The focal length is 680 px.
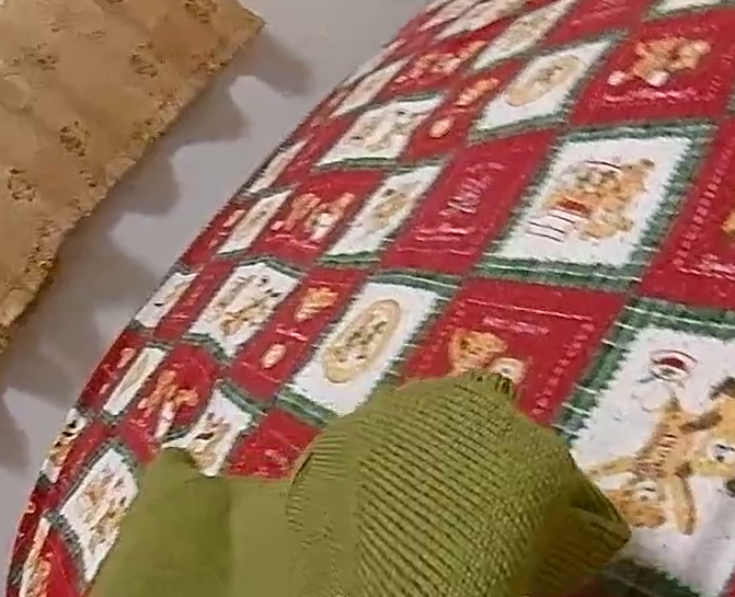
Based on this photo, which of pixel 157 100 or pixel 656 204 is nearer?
pixel 656 204

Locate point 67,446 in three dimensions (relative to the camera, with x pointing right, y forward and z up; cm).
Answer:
(-31.3, 63.5, -13.8)

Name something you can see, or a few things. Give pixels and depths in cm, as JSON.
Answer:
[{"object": "green garment", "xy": [446, 525], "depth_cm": 9.2}]

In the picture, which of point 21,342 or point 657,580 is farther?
point 21,342

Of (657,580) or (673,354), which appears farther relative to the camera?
(673,354)

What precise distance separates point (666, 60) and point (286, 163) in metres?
0.493

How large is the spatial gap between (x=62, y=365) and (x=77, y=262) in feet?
0.772

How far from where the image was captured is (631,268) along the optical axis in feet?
0.750

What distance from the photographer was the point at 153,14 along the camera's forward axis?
1428mm

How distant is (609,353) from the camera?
0.685 feet

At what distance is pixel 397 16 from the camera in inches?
70.50

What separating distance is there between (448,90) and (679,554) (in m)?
0.436

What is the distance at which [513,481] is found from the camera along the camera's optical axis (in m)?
0.094

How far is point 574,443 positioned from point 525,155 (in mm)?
188

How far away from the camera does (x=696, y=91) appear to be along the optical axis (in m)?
0.266

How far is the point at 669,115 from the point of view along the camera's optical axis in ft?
0.884

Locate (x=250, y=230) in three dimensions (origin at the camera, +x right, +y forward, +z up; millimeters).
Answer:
(-113, 649, 68)

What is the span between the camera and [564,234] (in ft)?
0.884
